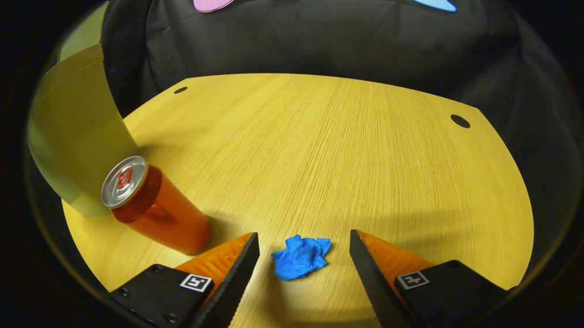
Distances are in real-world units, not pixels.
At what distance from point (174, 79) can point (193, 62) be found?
16.0cm

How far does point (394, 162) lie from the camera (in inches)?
8.70

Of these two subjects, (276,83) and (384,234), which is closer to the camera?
(384,234)

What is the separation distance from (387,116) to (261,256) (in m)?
0.310

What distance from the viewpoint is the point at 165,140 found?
0.301 m

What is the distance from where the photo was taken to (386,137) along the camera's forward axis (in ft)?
0.847

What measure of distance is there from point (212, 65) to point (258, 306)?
0.848 meters

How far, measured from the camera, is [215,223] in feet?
0.593

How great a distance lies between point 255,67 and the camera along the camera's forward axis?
1.987 ft

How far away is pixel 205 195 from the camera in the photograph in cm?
20.8

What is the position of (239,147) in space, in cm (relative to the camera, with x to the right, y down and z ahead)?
(-7.4, -2.8, 26.4)

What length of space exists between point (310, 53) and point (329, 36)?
0.306ft

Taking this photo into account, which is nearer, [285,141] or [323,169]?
[323,169]

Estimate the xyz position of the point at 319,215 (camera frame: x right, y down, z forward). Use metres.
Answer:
(0.027, 0.057, 0.180)

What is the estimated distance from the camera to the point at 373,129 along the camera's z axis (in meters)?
0.274

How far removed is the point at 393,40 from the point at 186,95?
62.5 centimetres

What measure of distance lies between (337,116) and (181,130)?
0.288 metres

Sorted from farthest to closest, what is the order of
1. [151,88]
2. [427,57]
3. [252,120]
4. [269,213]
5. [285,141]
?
1. [151,88]
2. [427,57]
3. [252,120]
4. [285,141]
5. [269,213]

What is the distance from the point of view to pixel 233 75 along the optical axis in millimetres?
528

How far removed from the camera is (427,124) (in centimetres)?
28.0

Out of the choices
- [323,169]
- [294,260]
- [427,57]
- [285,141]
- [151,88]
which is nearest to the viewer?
[294,260]

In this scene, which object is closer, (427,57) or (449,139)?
(449,139)

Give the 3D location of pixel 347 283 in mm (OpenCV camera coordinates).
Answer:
(47, 114, 127)
